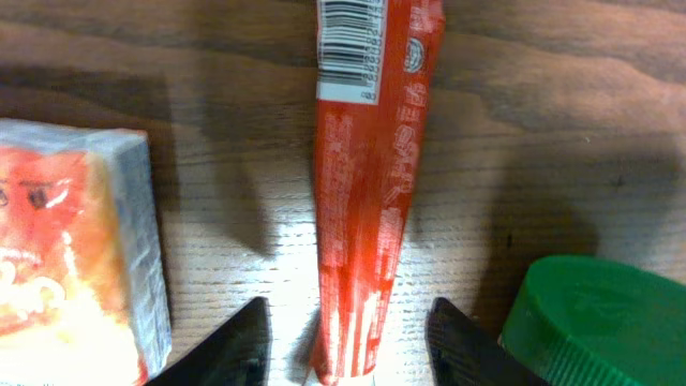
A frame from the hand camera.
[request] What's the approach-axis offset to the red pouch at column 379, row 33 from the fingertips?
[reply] 0.6 in
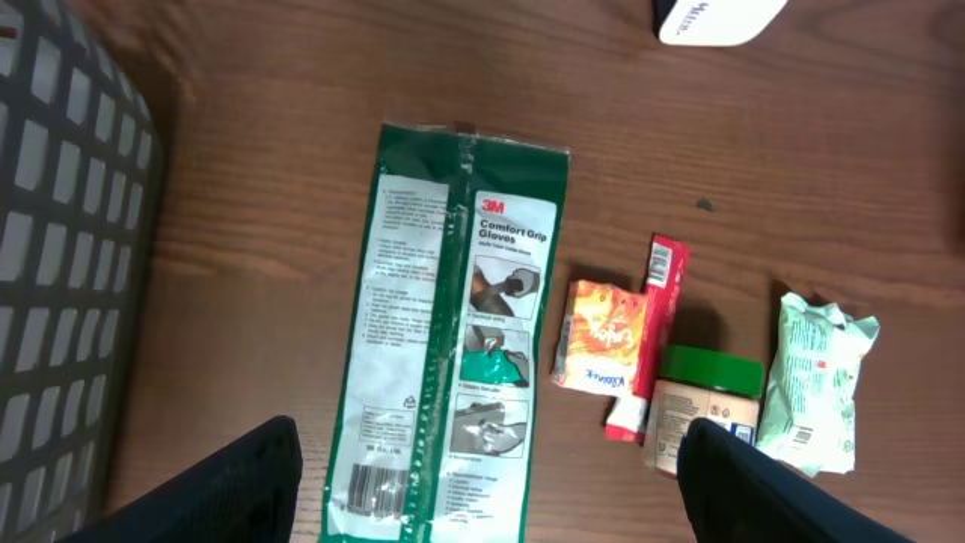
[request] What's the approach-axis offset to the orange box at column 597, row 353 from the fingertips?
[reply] 8.1 in
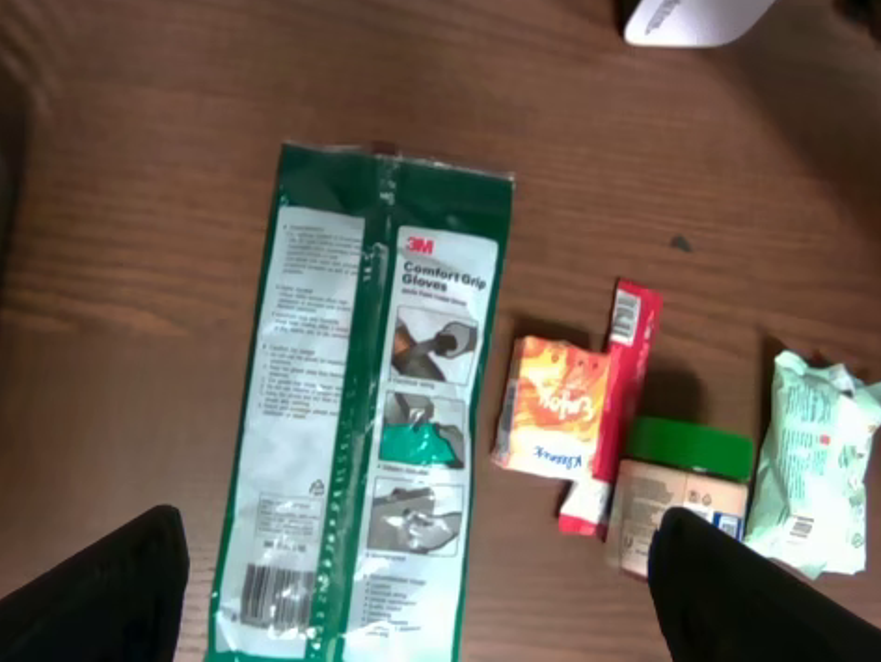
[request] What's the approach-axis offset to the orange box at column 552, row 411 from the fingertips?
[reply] 8.3 in
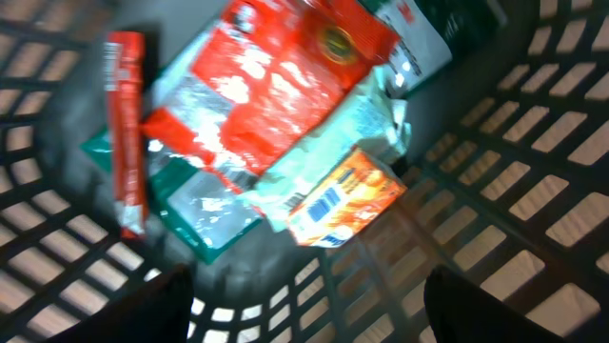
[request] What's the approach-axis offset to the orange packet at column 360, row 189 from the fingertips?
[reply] 4.3 in
